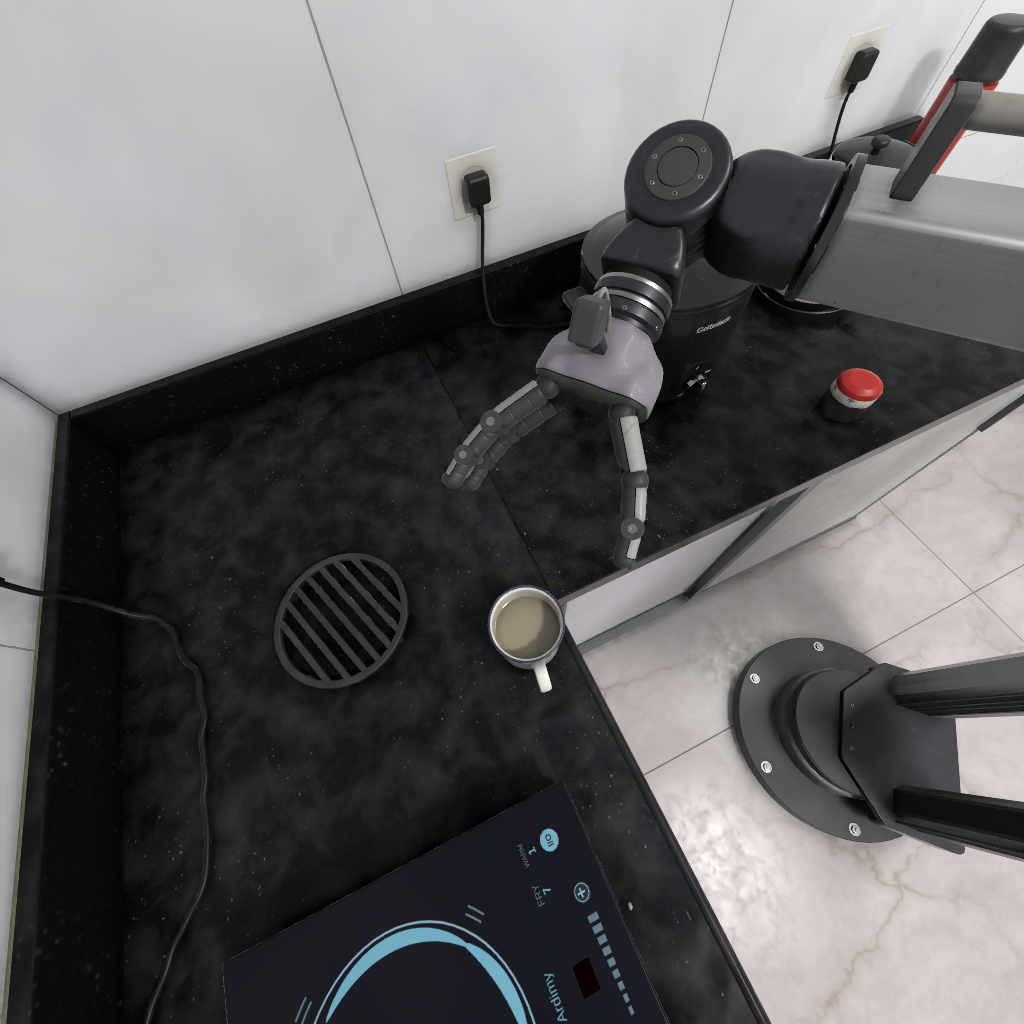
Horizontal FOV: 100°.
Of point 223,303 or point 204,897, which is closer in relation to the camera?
point 204,897

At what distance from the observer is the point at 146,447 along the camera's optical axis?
753mm

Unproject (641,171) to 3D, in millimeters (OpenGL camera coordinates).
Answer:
(88, 230, -289)

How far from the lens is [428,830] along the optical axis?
46.9 centimetres

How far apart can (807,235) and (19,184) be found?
78.0 cm

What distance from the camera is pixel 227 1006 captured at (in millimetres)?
377

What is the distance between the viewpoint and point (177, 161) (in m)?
0.508

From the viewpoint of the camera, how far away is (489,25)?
0.526 metres

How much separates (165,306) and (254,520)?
33.1 centimetres

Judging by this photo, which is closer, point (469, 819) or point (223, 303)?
point (469, 819)

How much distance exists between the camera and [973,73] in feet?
2.418

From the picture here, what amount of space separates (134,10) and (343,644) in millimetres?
688

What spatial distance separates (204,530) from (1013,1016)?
1.879 metres

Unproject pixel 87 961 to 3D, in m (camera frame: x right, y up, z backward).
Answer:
(-0.404, -0.428, -0.406)

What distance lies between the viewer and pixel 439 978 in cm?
37.6

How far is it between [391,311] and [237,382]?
292 millimetres

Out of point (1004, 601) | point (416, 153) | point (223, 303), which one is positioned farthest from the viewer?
point (1004, 601)

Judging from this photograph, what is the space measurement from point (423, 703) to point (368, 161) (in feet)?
2.375

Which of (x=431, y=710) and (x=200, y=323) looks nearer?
(x=431, y=710)

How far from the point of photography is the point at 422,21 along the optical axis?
0.500 m

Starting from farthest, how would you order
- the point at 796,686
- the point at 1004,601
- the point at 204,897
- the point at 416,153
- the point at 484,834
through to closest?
the point at 1004,601 > the point at 796,686 > the point at 416,153 > the point at 204,897 > the point at 484,834

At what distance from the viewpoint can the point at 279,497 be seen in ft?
2.246

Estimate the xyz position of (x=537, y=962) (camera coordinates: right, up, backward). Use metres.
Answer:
(0.022, -0.397, -0.377)
